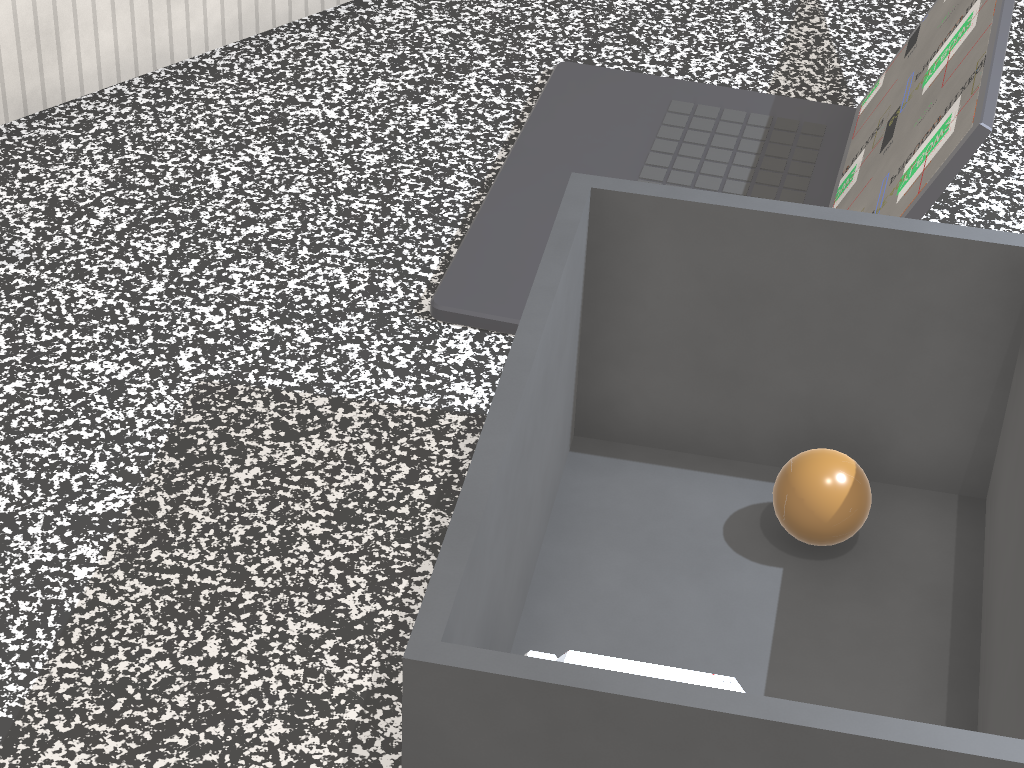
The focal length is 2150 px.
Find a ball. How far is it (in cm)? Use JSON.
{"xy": [822, 497], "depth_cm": 113.4}
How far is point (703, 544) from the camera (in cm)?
116.5
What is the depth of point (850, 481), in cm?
113.9
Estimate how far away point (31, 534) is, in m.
1.16
